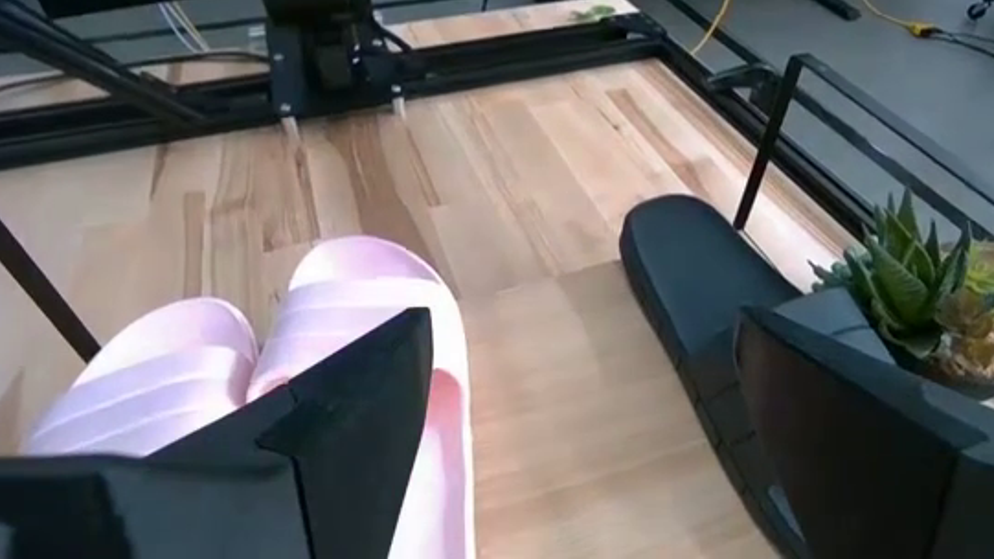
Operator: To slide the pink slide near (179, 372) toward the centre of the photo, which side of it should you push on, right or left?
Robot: left
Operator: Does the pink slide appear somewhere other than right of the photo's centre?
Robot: yes
